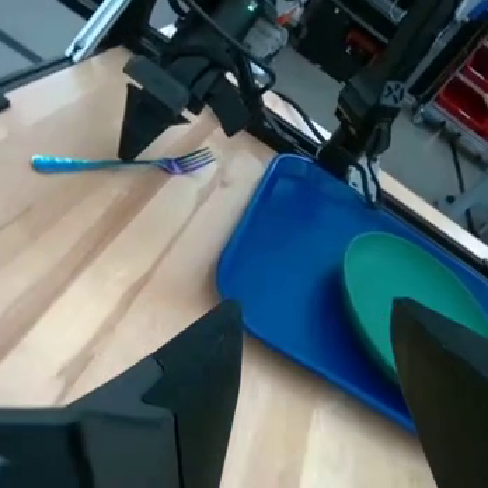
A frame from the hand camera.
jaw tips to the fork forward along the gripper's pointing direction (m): 0.314
